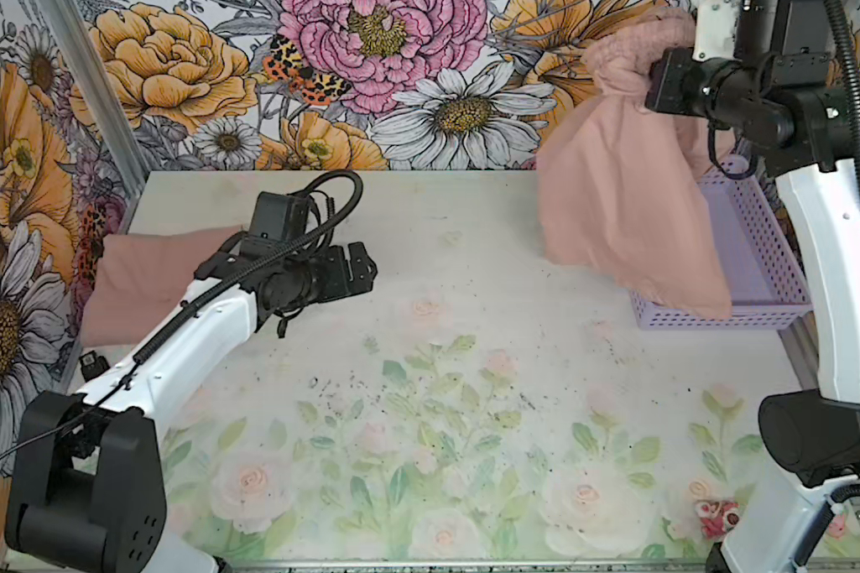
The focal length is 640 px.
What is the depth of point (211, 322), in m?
0.57
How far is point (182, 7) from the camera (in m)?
1.01
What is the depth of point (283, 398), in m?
0.95
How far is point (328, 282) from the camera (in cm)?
79.6
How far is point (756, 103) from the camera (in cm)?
51.1
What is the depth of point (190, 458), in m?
0.88
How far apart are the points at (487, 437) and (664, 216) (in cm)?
40.5
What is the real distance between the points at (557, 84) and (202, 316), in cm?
77.8
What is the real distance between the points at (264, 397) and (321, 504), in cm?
18.4
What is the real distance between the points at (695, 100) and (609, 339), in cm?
49.4
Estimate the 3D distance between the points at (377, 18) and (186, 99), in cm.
38.2
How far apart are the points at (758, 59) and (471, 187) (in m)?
0.72
